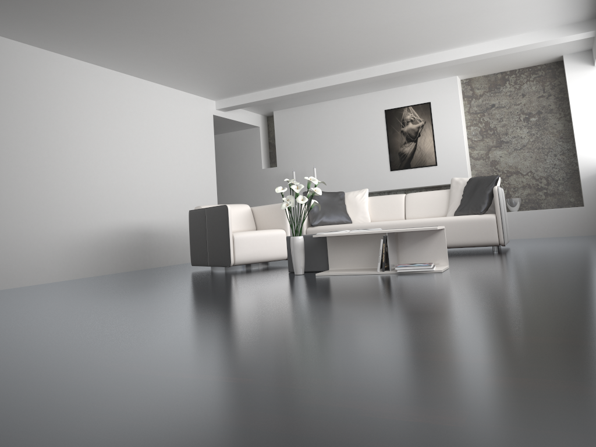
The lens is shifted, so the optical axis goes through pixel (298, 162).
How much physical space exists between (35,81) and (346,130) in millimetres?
4806

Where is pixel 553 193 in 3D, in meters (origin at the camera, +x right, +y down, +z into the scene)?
(3.65, 0.45, 7.32)

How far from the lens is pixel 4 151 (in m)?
5.04

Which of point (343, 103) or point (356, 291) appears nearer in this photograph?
point (356, 291)

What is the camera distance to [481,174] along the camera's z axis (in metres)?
7.80

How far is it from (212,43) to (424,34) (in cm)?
245

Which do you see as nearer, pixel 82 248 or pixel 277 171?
pixel 82 248

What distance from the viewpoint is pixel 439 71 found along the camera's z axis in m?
7.53

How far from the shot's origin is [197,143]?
773 centimetres

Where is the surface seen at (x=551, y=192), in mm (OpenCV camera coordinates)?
(3632, 435, 7342)

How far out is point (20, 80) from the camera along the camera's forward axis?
17.3ft

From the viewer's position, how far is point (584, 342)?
4.81 feet

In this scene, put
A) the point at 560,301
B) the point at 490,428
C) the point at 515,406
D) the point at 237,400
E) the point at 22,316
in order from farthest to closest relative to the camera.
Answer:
the point at 22,316
the point at 560,301
the point at 237,400
the point at 515,406
the point at 490,428

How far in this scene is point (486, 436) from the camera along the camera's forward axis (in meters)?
0.89

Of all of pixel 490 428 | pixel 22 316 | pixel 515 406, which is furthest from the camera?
pixel 22 316

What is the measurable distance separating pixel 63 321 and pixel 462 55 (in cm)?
553

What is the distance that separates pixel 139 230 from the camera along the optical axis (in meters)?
6.50

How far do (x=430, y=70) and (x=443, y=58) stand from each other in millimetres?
841

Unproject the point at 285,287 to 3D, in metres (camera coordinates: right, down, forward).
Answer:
(-0.08, 0.82, 3.35)

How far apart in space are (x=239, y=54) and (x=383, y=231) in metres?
3.28

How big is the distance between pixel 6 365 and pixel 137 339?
449 mm

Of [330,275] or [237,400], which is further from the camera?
[330,275]

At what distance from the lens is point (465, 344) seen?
1537 millimetres
